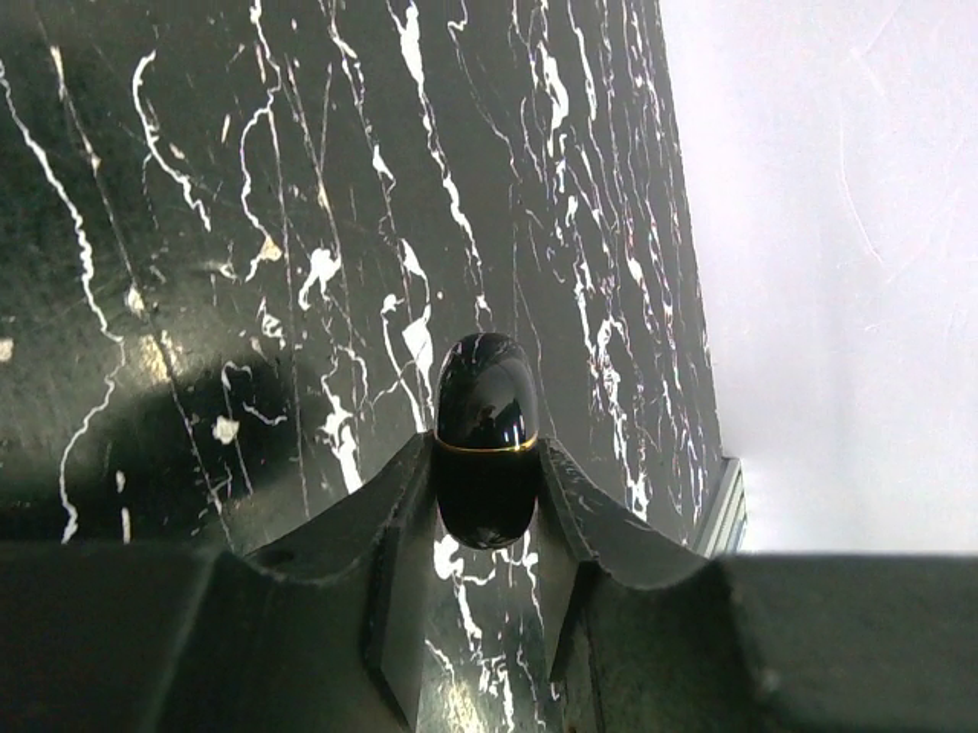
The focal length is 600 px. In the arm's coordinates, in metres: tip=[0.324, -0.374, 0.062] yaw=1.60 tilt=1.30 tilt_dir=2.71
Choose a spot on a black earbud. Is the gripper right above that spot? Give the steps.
Black earbud: at (486, 426)
Going straight down, the gripper lands at: (338, 451)
Error right in the picture ≈ -0.021 m, ignoring height (the point only appears right of the landing spot because of the viewpoint)
Error up in the picture ≈ 0.004 m
Picture right, in the arm's axes = (cos(yaw), sin(yaw)) = (cos(1.60), sin(1.60)) = (-0.029, 1.000)
Picture up, in the arm's axes = (-sin(yaw), cos(yaw)) = (-1.000, -0.029)
Move = error right · picture right + error up · picture up = -0.021 · (-0.029, 1.000) + 0.004 · (-1.000, -0.029) = (-0.003, -0.021) m
Goal = tip + move = (0.324, -0.374) + (-0.003, -0.021) = (0.321, -0.395) m
Length of the move = √((-0.003)² + (-0.021)²) = 0.021 m
Lined up (within 0.02 m)? 0.021 ≥ 0.02, so no
